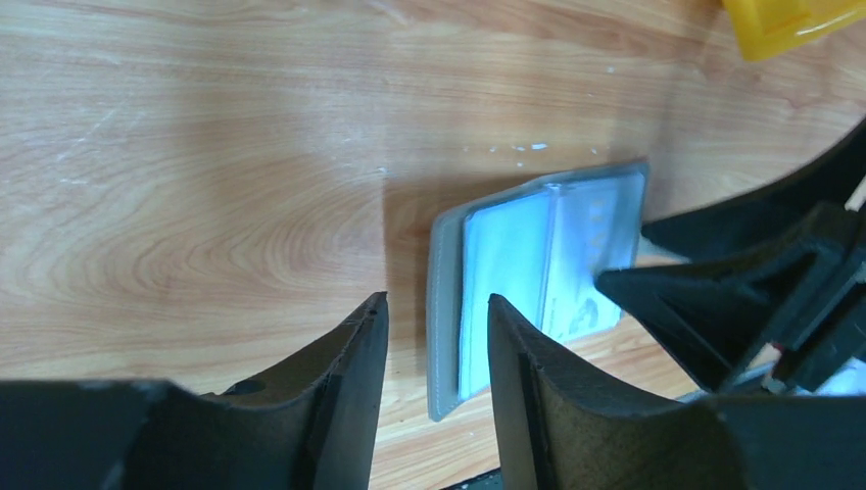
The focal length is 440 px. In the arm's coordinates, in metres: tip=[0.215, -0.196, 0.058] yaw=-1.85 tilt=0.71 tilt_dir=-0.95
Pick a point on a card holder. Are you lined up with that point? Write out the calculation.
Card holder: at (524, 244)
Going straight down, the gripper lands at: (380, 251)
Offset right in the image ≈ 0.069 m
Offset up in the image ≈ -0.004 m
Image right, in the arm's axes = (cos(yaw), sin(yaw)) = (cos(-1.85), sin(-1.85)) = (-0.276, -0.961)
Image up, in the arm's axes = (-sin(yaw), cos(yaw)) = (0.961, -0.276)
Move = offset right × image right + offset up × image up = 0.069 × (-0.276, -0.961) + (-0.004) × (0.961, -0.276) = (-0.023, -0.065) m
Goal = tip + move = (0.215, -0.196) + (-0.023, -0.065) = (0.192, -0.261) m
Length of the move = √((-0.023)² + (-0.065)²) = 0.069 m
Lined up (within 0.02 m)? 0.069 ≥ 0.02, so no
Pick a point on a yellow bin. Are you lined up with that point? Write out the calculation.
Yellow bin: at (777, 25)
Going straight down, the gripper lands at: (380, 251)
Offset right in the image ≈ 0.187 m
Offset up in the image ≈ 0.098 m
Image right, in the arm's axes = (cos(yaw), sin(yaw)) = (cos(-1.85), sin(-1.85)) = (-0.276, -0.961)
Image up, in the arm's axes = (-sin(yaw), cos(yaw)) = (0.961, -0.276)
Move = offset right × image right + offset up × image up = 0.187 × (-0.276, -0.961) + 0.098 × (0.961, -0.276) = (0.043, -0.207) m
Goal = tip + move = (0.215, -0.196) + (0.043, -0.207) = (0.258, -0.403) m
Length of the move = √(0.043² + (-0.207)²) = 0.211 m
Lined up (within 0.02 m)? 0.211 ≥ 0.02, so no
